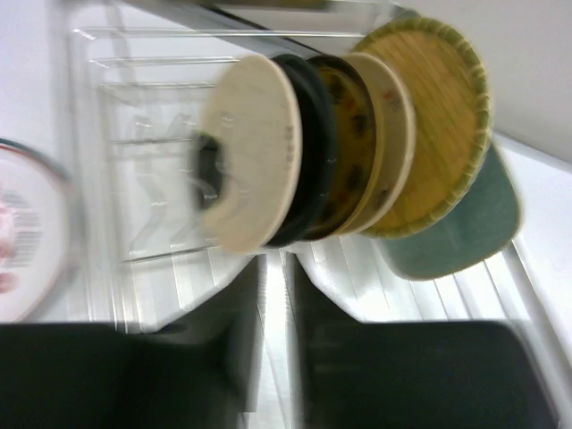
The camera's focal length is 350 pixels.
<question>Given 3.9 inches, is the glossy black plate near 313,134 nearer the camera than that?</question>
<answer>No.</answer>
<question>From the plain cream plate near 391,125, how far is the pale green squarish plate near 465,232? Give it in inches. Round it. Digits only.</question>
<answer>4</answer>
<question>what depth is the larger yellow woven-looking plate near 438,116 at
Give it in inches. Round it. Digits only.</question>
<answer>10</answer>
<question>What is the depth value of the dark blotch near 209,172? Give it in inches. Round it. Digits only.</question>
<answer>11</answer>
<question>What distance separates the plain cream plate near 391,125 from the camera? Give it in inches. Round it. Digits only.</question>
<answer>9</answer>
